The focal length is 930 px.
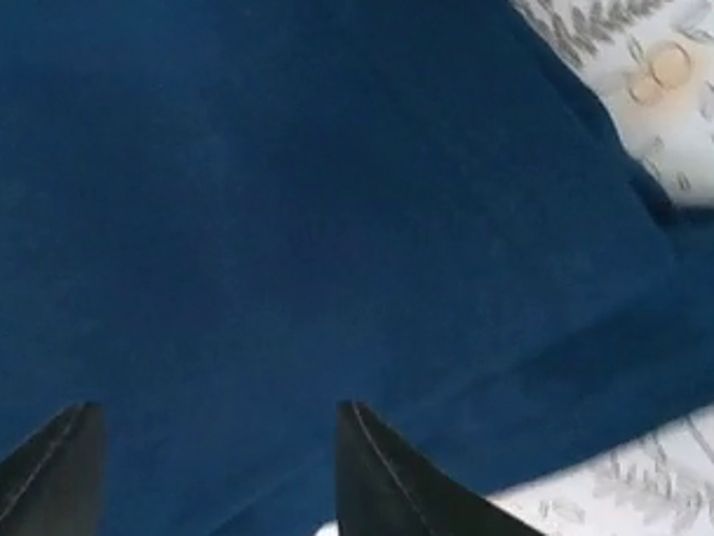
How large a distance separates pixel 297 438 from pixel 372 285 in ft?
0.15

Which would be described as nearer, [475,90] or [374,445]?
[374,445]

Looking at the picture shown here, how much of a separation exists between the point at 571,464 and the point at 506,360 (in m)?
0.03

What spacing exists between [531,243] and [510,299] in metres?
0.01

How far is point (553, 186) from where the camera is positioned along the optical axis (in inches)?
7.76

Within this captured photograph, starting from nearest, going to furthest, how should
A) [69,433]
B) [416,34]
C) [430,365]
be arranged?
1. [69,433]
2. [416,34]
3. [430,365]

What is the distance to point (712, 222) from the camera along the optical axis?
0.20m

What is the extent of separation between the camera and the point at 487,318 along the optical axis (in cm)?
21.0

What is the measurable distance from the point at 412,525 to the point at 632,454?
0.16 meters

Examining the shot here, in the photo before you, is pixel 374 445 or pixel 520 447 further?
pixel 520 447

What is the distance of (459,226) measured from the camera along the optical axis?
0.20 meters

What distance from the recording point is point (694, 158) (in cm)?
21.3

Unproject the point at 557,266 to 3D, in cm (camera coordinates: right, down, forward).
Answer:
(4.2, 0.0, 20.4)

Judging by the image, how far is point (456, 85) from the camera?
0.642ft

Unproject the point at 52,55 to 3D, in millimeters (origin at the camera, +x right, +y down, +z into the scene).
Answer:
(-66, -46, 195)

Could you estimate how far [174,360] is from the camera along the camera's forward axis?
218mm

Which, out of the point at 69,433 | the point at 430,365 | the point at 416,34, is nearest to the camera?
the point at 69,433

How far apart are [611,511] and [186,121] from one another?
14.9 centimetres

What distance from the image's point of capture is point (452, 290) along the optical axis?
0.682 feet

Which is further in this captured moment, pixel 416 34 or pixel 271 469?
pixel 271 469

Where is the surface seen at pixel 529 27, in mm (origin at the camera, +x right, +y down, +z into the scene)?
(35, -50, 200)

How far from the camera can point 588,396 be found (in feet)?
0.71

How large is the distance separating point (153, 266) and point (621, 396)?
0.360ft
